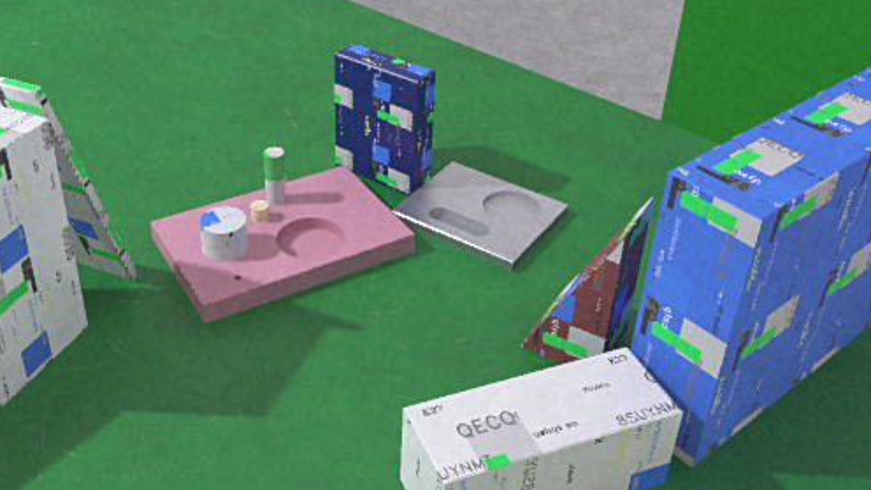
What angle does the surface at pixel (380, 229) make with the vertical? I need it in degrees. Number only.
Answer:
90
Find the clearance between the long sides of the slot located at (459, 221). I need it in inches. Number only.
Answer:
0.6
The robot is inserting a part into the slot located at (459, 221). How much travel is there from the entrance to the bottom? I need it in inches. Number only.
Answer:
0.3
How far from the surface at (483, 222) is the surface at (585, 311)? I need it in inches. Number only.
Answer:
5.5
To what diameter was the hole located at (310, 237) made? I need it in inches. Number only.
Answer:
1.8
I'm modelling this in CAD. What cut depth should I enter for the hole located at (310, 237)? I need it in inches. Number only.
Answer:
0.4
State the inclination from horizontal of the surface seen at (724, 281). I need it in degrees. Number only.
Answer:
90
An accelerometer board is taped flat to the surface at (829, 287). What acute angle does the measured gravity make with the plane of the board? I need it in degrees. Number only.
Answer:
0
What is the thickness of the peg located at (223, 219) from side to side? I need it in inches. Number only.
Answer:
1.1
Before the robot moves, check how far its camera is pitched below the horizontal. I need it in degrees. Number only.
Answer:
37
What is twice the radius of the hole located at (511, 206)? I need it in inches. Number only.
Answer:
1.6
